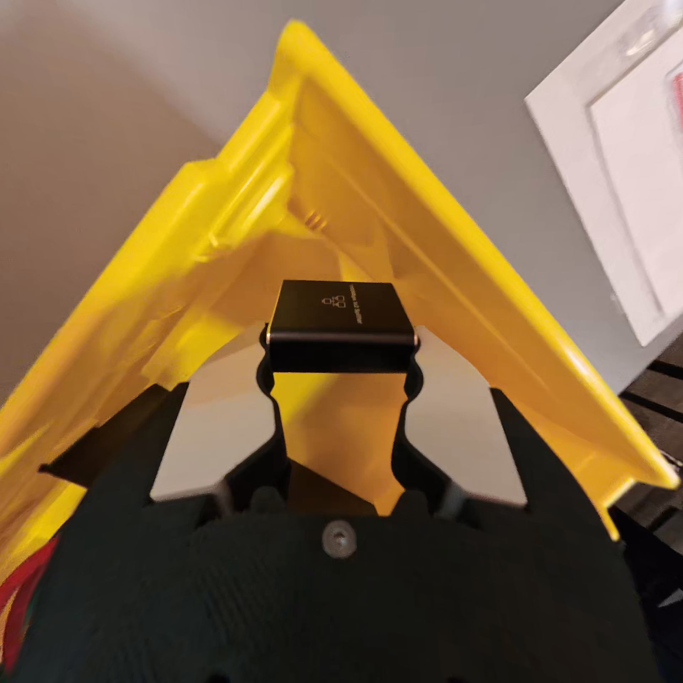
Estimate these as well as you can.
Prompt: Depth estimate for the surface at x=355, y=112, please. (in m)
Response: 0.064 meters

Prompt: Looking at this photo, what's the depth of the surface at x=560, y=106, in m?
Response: 0.170 meters

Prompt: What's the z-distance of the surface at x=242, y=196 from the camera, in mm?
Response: 87 millimeters

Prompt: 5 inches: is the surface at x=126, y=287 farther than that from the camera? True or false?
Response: False

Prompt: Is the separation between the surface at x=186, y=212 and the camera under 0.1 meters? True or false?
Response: True

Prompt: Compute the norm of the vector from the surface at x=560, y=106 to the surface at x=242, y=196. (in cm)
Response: 20.4 centimeters

